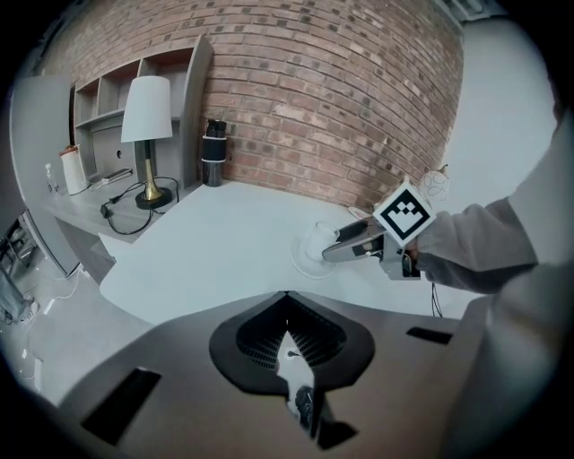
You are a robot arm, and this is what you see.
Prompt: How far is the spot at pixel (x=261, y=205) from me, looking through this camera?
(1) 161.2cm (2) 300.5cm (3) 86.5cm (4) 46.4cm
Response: 4

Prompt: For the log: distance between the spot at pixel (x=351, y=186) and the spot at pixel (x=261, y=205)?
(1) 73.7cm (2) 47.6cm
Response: 2

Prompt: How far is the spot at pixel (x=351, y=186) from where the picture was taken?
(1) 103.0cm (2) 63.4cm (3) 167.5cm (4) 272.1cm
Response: 2

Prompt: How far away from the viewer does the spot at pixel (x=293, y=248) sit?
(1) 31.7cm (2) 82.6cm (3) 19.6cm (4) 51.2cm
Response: 1

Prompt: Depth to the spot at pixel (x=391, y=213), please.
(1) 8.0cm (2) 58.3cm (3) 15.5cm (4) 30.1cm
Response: 3

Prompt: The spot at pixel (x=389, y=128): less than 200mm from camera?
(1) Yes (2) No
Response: 2

